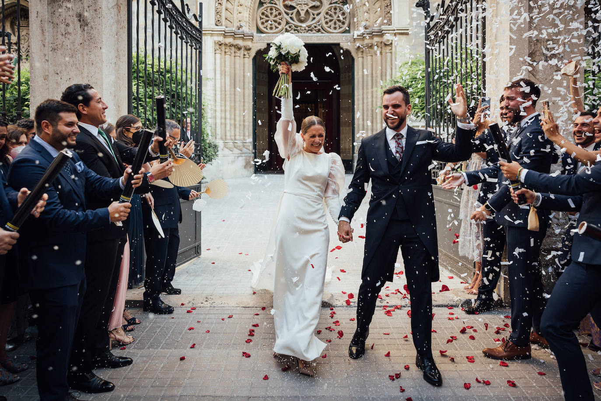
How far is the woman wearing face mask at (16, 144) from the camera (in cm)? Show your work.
Edges: (14, 125), (12, 159)
Physical span ≈ 28.7 cm
Apparent span = sqrt((14 - 12)^2 + (159 - 125)^2) = 34 px
Focal length ≈ 460 px
Depth = focal length * physical span / apparent span = 460 * 28.7 / 34 = 388.3 cm
